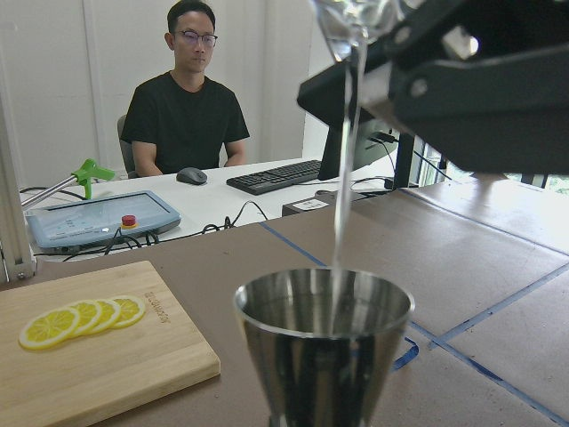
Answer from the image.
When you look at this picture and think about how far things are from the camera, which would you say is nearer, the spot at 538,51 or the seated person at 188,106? spot at 538,51
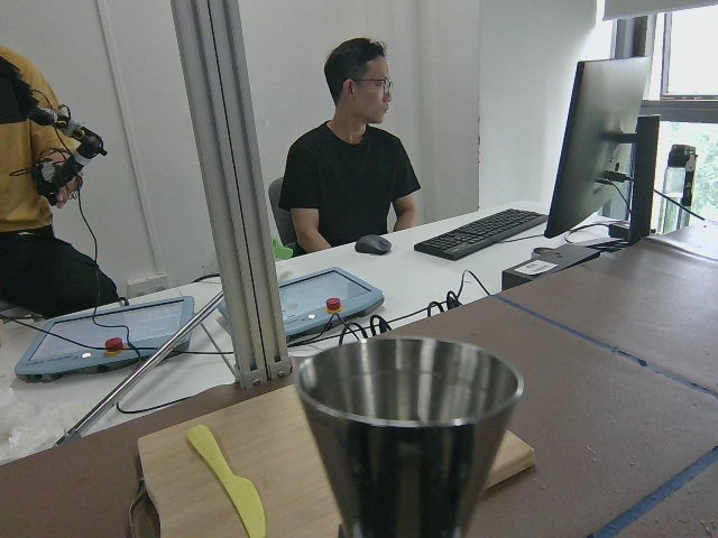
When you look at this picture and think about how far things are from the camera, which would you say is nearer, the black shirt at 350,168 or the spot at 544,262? spot at 544,262
